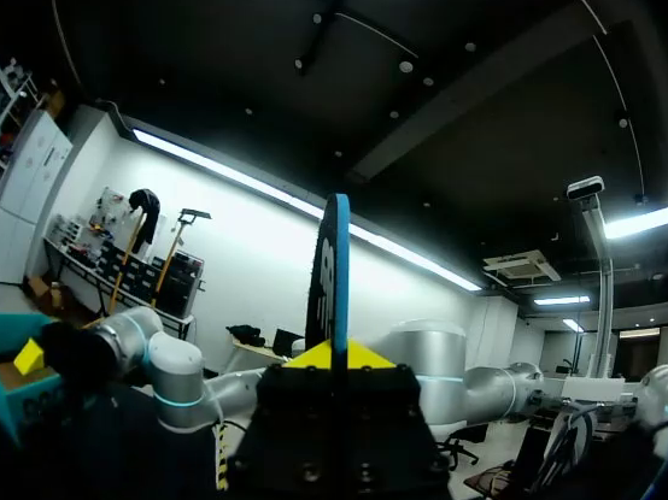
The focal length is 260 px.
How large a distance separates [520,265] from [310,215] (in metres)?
3.504

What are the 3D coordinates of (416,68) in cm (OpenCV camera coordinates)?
(70.7, -157.2, 169.5)

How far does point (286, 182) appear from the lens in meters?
3.057

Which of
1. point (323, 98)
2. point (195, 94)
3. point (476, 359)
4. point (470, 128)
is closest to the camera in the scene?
point (470, 128)

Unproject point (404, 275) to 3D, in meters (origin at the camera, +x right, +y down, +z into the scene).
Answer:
(1.105, 0.396, 3.873)

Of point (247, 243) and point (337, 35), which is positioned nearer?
point (337, 35)

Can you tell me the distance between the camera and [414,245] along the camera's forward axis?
3587 mm

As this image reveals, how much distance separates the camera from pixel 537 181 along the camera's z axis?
221.7 cm

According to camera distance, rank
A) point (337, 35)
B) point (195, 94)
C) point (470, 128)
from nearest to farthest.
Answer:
point (337, 35)
point (470, 128)
point (195, 94)

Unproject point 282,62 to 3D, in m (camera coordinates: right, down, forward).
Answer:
(-0.517, -1.882, 1.997)

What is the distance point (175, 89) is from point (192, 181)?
1.434 m

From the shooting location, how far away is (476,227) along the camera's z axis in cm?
359.6

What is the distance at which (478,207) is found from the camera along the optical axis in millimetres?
3185

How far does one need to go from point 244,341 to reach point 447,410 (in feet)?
8.778

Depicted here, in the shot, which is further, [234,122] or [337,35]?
[234,122]

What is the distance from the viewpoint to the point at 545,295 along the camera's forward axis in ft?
13.074

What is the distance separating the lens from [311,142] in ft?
10.248

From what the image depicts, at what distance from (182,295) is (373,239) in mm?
2506

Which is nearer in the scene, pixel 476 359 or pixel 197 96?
pixel 197 96

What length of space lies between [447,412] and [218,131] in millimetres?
3513

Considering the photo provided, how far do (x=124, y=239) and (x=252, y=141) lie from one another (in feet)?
6.696

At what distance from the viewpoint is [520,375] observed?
379mm

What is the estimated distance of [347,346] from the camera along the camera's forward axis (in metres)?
0.103
